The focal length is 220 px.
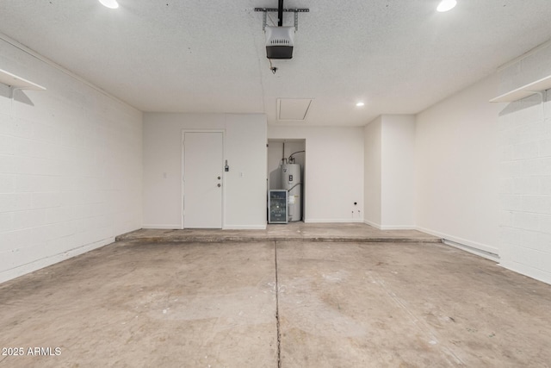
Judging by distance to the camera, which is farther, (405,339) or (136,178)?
(136,178)

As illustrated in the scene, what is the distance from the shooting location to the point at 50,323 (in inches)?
64.2

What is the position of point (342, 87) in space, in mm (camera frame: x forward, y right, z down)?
(3352, 1012, -1462)

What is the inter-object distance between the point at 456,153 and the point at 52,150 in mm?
5783

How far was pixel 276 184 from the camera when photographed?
239 inches

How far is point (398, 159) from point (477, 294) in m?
3.10

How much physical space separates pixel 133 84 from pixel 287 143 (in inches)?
147

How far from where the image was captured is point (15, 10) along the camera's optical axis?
75.4 inches

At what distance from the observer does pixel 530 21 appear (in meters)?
2.01

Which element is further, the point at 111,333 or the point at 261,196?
the point at 261,196

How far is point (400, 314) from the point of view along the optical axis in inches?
68.9

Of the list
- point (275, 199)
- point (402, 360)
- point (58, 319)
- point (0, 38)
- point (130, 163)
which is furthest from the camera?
point (275, 199)

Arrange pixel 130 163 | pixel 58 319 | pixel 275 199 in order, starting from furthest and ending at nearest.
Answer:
pixel 275 199
pixel 130 163
pixel 58 319

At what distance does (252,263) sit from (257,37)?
103 inches

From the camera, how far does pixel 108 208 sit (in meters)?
3.73

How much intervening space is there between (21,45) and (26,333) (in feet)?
9.38

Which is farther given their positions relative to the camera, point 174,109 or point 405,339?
point 174,109

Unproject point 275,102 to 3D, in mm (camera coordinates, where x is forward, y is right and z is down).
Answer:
(4004, 8, -1466)

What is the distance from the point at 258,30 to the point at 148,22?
1.02m

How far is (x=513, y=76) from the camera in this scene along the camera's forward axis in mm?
2666

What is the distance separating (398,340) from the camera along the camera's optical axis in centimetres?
146

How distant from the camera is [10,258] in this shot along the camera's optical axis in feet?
7.67

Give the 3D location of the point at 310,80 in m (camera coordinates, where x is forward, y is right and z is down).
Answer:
(3.14, 0.50, -1.47)
